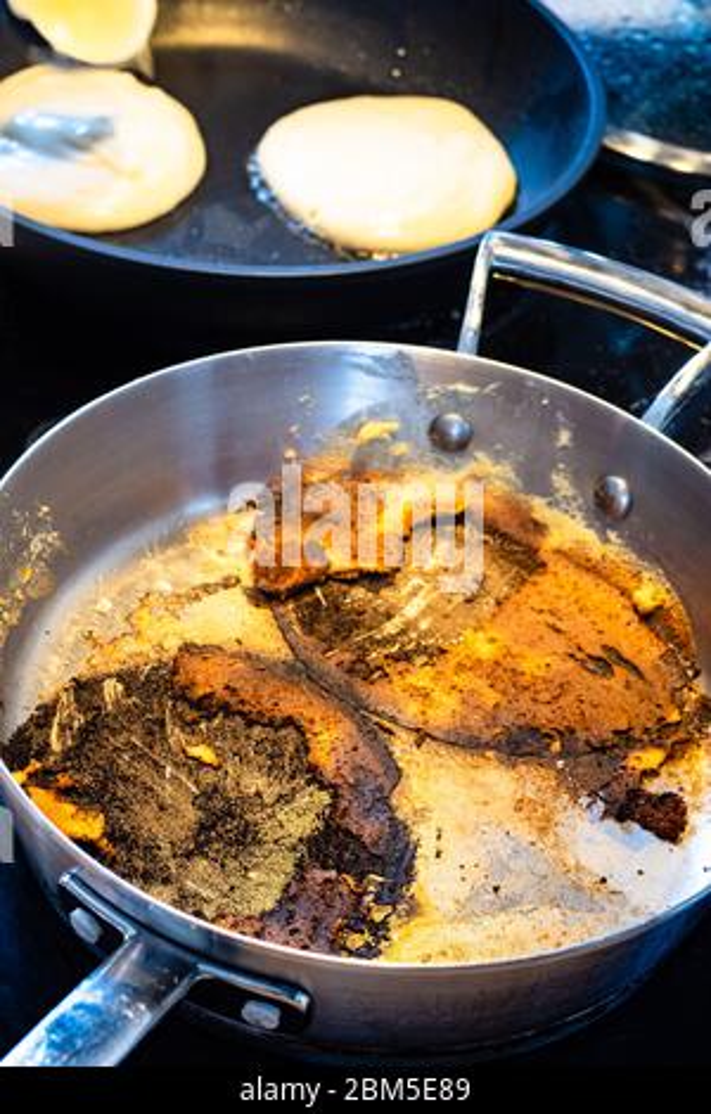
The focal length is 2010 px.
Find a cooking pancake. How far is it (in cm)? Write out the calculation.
Position in the image: (387, 171)
Opposite edges: (257, 159), (515, 183)
Apparent size = √((515 − 257)² + (183 − 159)²) = 259 px
Physical size ≈ 10.9 cm
Distance from the camera = focal length × physical size ÷ apparent size = 2010 × 10.9 ÷ 259 = 84.6 cm
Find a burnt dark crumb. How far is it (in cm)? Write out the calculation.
Position in the image: (655, 814)
Opposite edges: (622, 802), (686, 823)
Apparent size = √((686 − 622)² + (823 − 802)²) = 67 px
Physical size ≈ 2.1 cm
Distance from the camera = focal length × physical size ÷ apparent size = 2010 × 2.1 ÷ 67 = 63.0 cm
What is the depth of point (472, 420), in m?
0.732
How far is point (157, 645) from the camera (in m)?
0.675
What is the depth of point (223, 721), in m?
0.650
